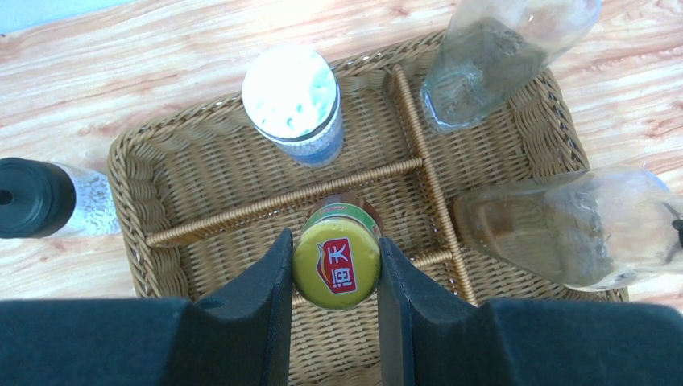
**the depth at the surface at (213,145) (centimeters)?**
35.7 cm

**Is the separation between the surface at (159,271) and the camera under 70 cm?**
Yes

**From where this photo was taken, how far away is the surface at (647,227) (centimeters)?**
14.0 cm

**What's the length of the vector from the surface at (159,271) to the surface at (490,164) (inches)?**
13.1 in

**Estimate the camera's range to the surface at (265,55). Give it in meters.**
0.207 m

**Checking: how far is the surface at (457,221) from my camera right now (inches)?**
12.4 in

